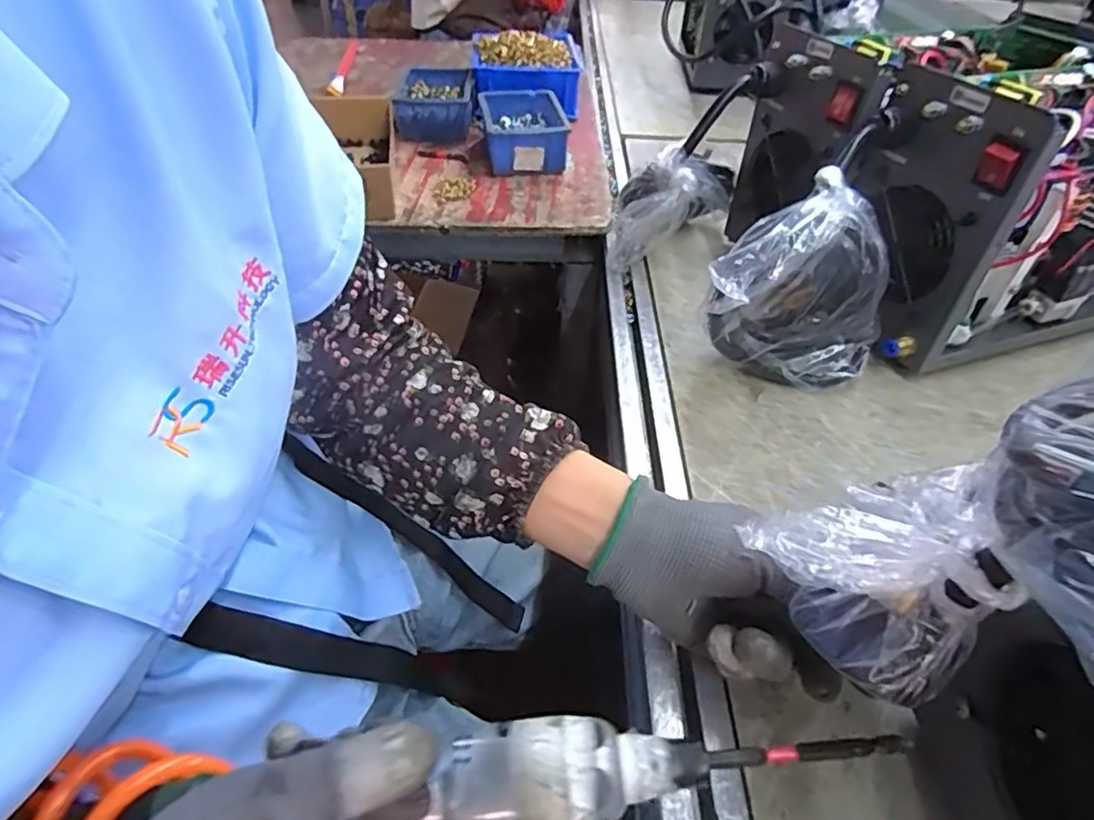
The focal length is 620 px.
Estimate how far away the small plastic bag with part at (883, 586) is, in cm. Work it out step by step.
Edge pixels: (749, 548), (984, 464)
Real size ≈ 8.8 cm
Size in pixels = sqrt((984 - 749)^2 + (548 - 464)^2) = 250 px
Distance = focal length * real size / size in pixels = 620 * 8.8 / 250 = 21.8 cm
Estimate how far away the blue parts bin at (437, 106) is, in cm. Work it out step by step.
Edge pixels: (392, 106), (473, 106)
Real size ≈ 10.8 cm
Size in pixels = 473 - 392 = 81 px
Distance = focal length * real size / size in pixels = 620 * 10.8 / 81 = 82.7 cm
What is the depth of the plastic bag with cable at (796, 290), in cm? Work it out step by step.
Edge pixels: (824, 167), (824, 387)
Real size ≈ 16.3 cm
Size in pixels = 387 - 167 = 220 px
Distance = focal length * real size / size in pixels = 620 * 16.3 / 220 = 45.9 cm
